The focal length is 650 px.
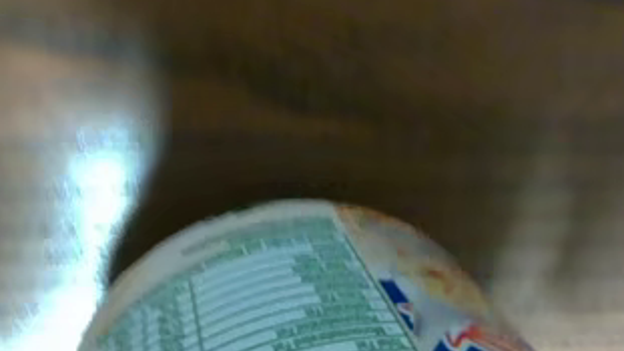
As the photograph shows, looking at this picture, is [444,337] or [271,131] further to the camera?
[271,131]

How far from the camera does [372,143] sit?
98mm

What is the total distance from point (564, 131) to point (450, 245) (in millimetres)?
24

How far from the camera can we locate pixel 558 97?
98 mm

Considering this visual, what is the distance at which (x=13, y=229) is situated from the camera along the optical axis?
0.098m

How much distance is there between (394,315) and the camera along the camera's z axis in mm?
73

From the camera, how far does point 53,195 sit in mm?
97

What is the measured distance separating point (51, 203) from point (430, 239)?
58 millimetres

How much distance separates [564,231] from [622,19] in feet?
0.106

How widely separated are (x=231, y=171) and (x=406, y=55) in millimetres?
30

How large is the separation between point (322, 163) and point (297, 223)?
1.4 cm

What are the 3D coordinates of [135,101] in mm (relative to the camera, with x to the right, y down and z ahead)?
(-25, -11, 92)

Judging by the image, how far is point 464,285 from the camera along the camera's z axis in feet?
0.287

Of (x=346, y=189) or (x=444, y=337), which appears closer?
(x=444, y=337)

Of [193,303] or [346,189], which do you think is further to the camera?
[346,189]

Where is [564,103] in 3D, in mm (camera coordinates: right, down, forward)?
(35, -10, 99)

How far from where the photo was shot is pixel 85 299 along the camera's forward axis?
0.105 m

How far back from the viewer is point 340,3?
9.0 centimetres

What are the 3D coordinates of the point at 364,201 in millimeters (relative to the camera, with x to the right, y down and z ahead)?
(8, 4, 102)

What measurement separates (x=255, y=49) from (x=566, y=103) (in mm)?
45

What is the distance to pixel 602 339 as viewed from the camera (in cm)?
11.8
